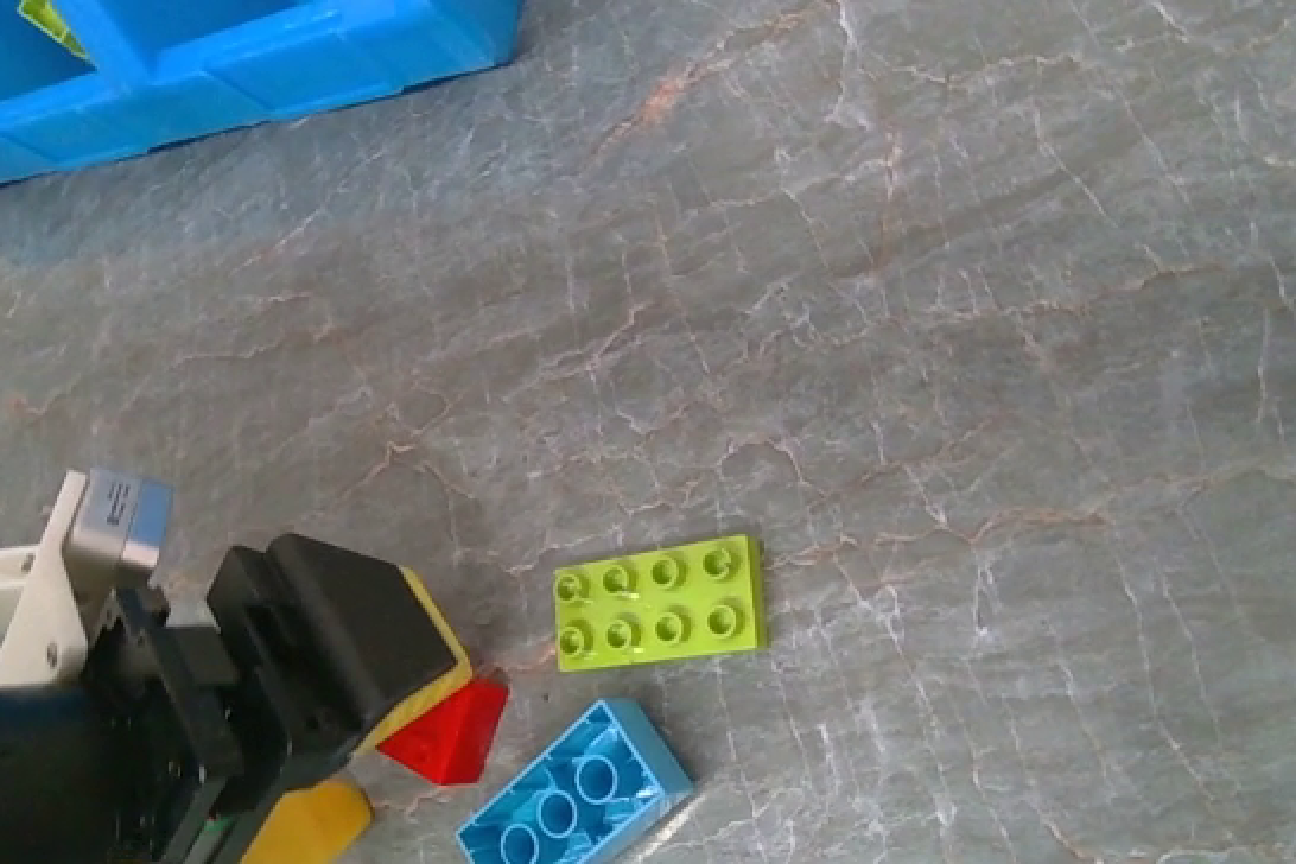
**How far does the lime brick lie from the point of view of this shot (meters)?**
~0.266 meters

**Width across the lime brick, please. I need it in meters.**
~0.031 meters

